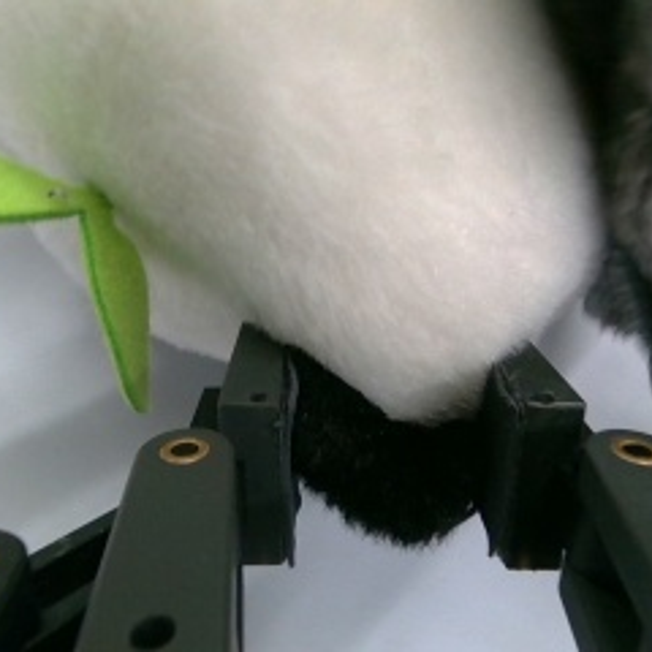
* **the small green felt leaf at [118, 275] to the white fur at [324, 142] dist:** 39mm
* **distance between the small green tag at [4, 191] and the plush panda at [389, 169]:** 54mm
* **the small green felt leaf at [118, 275] end-to-end length:** 35mm
